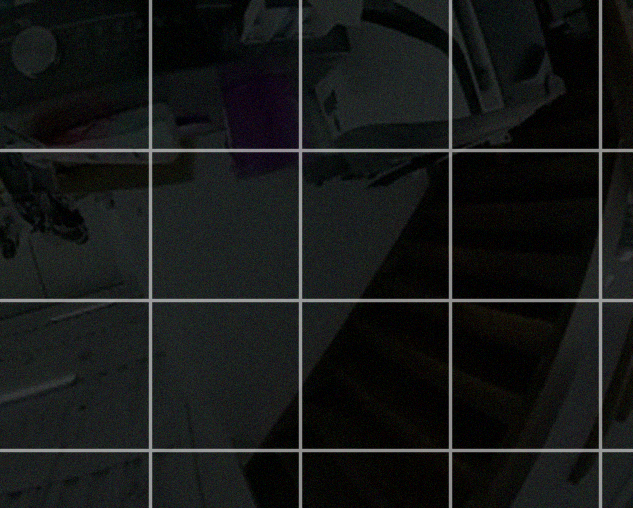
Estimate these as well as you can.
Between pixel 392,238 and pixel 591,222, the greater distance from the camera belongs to pixel 392,238.
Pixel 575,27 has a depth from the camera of 4.1 ft.
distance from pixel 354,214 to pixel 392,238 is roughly 0.9 ft
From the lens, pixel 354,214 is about 6.9 ft away.
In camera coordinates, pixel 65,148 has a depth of 1.8 ft.
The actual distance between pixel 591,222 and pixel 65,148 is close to 5.3 ft.
